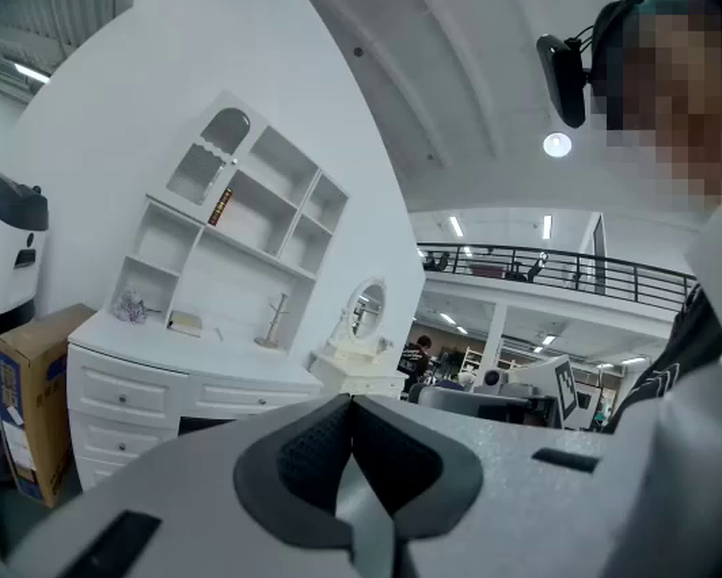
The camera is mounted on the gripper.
1. is the surface at (300, 171) behind the shelf hutch near (235, 223) depth-wise
Yes
2. Which is farther out, the surface at (168, 413) or the surface at (501, 284)?
The surface at (501, 284)
3. What is the distance between the camera and the surface at (288, 263)?
Roughly 0.989 meters
